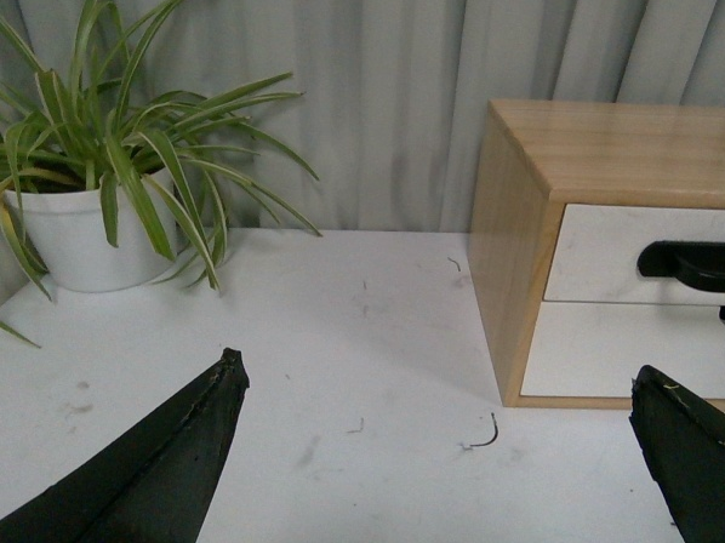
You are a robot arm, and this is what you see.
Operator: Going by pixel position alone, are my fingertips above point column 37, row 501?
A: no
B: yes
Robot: B
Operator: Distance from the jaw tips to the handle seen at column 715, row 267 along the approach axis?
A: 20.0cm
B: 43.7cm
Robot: A
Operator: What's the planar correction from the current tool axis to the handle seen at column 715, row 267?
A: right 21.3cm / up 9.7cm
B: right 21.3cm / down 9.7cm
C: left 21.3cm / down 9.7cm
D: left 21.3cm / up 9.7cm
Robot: B
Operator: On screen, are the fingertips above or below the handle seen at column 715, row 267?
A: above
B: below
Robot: B
